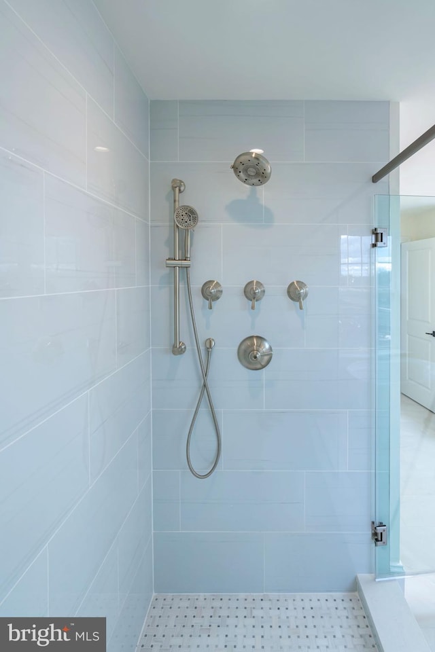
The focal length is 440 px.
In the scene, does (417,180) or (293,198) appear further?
(417,180)

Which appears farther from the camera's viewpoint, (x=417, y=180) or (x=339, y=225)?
(x=417, y=180)

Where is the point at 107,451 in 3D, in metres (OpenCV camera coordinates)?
(-0.38, 0.43, 1.51)

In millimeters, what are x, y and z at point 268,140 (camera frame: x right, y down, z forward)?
(241, -883, 2084)

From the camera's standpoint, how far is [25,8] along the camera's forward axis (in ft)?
3.15

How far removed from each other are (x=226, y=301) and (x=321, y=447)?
2.80ft

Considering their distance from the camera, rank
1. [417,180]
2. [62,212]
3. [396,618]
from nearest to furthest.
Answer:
[62,212]
[396,618]
[417,180]

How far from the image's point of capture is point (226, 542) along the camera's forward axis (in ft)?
7.07

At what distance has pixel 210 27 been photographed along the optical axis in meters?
1.52

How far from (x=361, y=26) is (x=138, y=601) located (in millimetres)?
2411

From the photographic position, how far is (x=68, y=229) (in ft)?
3.93

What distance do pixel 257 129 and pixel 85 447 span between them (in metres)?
1.62

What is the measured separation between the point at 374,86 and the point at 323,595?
2399 millimetres

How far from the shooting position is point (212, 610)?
205cm

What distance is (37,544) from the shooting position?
3.36ft

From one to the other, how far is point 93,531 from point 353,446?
4.27ft

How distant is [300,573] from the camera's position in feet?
7.07

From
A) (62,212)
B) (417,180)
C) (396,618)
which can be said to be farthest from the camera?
(417,180)

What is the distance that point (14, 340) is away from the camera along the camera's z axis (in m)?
0.93

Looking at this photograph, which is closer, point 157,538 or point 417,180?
point 157,538

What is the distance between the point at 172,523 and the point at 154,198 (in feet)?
5.23

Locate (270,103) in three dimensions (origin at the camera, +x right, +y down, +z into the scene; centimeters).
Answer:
(25, -106, 207)

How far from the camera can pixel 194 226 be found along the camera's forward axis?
6.56 ft
